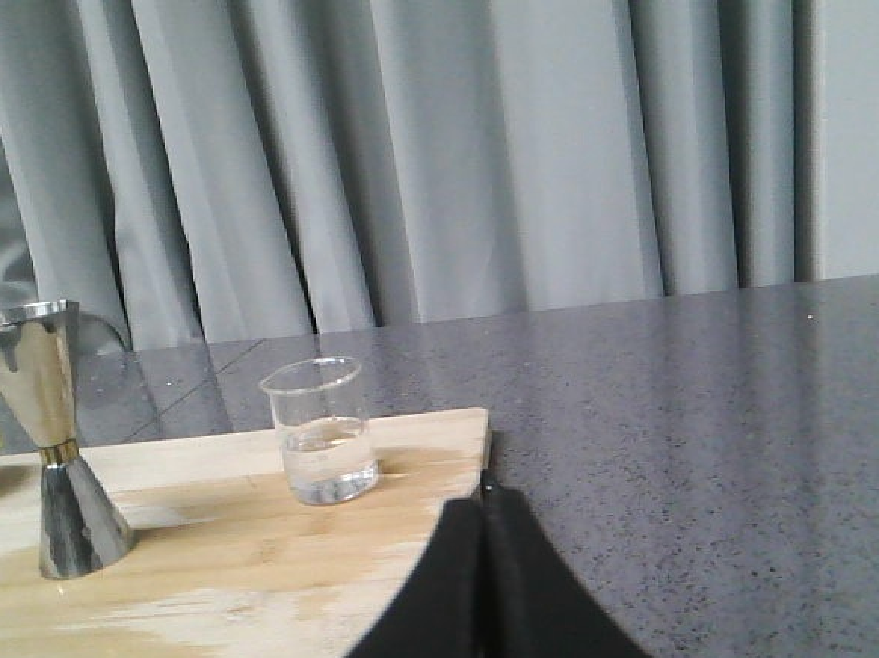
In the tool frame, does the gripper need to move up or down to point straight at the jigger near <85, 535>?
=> Down.
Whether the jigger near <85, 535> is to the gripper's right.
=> No.
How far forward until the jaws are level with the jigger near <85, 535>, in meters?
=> 0.180 m.
